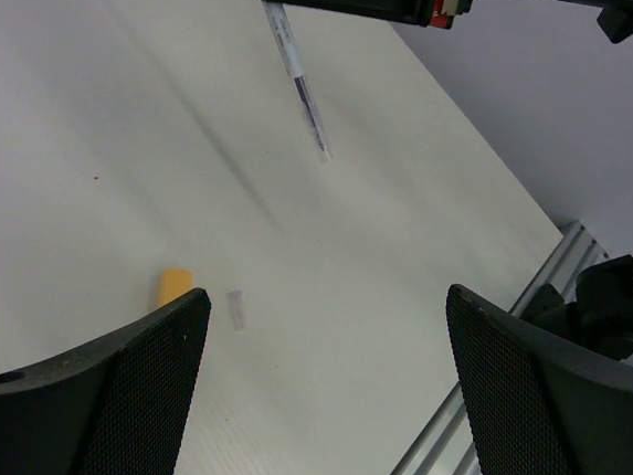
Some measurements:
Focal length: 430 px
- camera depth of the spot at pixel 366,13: 21.4 centimetres
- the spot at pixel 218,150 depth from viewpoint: 43.6 centimetres
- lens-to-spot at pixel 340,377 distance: 37.9 centimetres
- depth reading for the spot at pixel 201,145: 42.9 centimetres
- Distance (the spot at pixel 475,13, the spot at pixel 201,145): 53.7 centimetres
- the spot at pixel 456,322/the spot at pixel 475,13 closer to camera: the spot at pixel 456,322
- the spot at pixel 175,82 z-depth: 45.2 centimetres
